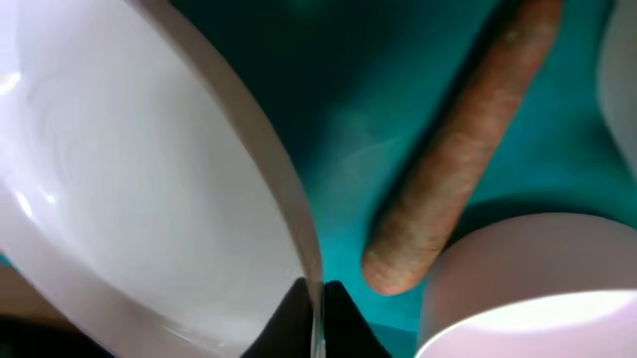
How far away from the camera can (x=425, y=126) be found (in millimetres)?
119

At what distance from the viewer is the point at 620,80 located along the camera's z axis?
3.49 inches

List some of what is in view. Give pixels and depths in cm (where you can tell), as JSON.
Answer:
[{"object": "carrot", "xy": [468, 149], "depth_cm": 10.2}, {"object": "large plate", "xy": [149, 179]}]

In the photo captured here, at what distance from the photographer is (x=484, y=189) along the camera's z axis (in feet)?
0.432

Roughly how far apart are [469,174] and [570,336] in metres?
0.146

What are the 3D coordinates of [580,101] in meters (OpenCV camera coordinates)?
(0.087, -0.026, 0.106)

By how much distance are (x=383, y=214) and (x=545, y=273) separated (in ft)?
0.209

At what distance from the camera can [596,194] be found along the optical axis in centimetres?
12.6

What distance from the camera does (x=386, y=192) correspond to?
0.139 m

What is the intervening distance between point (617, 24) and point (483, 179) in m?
0.061

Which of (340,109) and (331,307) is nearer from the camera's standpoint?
(331,307)

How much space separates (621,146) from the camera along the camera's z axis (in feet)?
0.367

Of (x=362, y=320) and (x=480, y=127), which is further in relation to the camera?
(x=480, y=127)

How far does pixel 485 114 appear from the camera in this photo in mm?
96

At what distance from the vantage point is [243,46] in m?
0.111

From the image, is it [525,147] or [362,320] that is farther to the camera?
[525,147]

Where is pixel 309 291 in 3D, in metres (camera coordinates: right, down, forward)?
(-0.003, 0.029, 0.084)

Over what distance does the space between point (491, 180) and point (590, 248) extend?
3.9 centimetres
